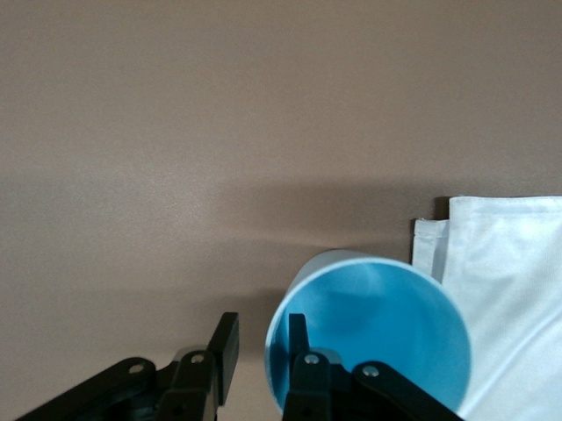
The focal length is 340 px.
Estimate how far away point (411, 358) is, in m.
0.17
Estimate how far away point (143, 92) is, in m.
0.20
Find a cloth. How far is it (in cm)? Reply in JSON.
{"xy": [494, 256], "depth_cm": 20.1}
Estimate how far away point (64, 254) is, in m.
0.21
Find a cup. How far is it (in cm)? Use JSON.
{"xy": [371, 309], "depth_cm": 20.0}
